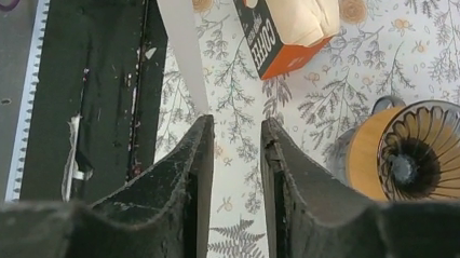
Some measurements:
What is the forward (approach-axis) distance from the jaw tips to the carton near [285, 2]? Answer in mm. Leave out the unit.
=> 248
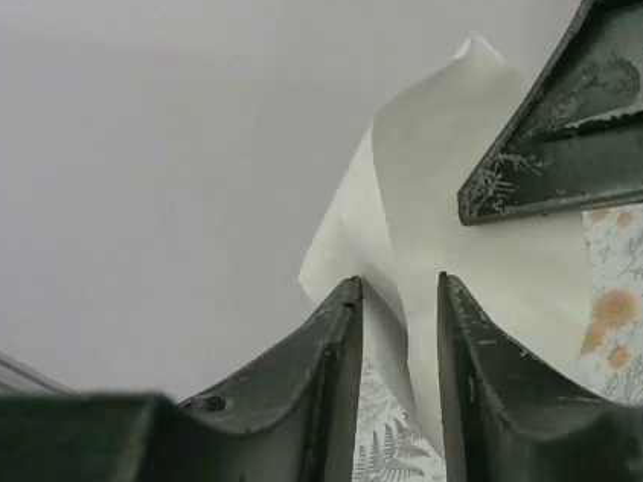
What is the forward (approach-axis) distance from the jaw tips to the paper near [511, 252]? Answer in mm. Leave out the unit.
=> 37
